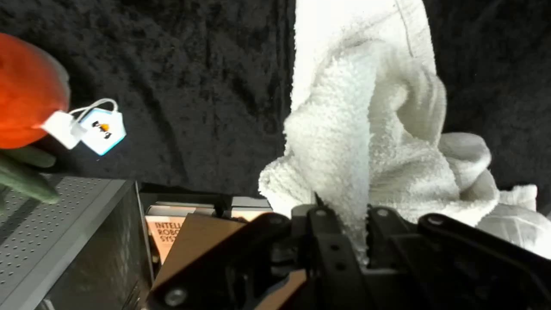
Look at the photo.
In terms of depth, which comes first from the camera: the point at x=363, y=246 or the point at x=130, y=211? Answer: the point at x=363, y=246
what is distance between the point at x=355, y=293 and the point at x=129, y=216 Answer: 1517 mm
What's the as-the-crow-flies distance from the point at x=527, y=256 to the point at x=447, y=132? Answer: 162 mm
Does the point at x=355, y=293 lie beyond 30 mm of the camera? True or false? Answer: true
